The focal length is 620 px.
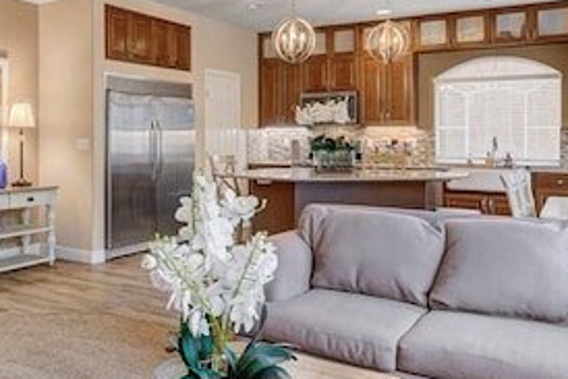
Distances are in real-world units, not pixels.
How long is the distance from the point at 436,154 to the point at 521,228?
505 centimetres

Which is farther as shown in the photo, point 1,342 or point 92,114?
point 92,114

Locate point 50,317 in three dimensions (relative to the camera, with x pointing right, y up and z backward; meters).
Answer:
(-1.60, -0.89, -4.07)

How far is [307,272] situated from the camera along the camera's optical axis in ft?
11.0

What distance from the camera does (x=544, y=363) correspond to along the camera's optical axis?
97.8 inches

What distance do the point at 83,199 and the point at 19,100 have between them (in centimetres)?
118

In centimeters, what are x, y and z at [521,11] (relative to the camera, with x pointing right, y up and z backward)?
(253, 200, -743)

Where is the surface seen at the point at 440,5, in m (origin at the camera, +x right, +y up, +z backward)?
(1.66, 2.07, -7.23)

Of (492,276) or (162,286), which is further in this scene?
(492,276)

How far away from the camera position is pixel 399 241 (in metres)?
3.27

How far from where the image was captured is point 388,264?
3227mm

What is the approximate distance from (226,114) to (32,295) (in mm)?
3956

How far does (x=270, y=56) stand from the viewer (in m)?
8.55

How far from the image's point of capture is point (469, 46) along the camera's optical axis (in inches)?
302

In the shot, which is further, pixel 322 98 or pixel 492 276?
pixel 322 98

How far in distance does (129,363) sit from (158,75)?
393 centimetres

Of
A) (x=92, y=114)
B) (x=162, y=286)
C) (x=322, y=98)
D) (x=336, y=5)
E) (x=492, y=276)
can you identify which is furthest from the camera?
(x=322, y=98)

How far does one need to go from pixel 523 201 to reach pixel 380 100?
10.8 ft

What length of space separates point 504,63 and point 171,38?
3.91 m

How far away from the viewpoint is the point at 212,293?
1.60 meters

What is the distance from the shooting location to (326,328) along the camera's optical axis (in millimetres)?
2777

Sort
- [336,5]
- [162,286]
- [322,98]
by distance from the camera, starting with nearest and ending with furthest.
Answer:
[162,286], [336,5], [322,98]

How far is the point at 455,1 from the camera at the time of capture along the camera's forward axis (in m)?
7.02
